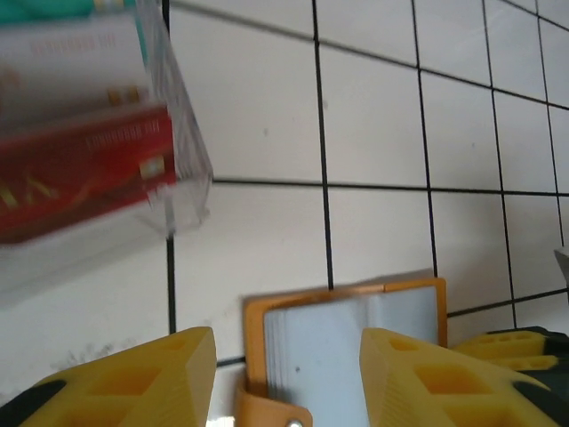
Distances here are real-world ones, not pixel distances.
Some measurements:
direct distance the point at (402, 25)–the point at (520, 213) ... 20.7 cm
camera range to the point at (443, 58) ... 30.0 cm
spatial distance the point at (53, 121) to the point at (204, 107) ... 8.8 cm
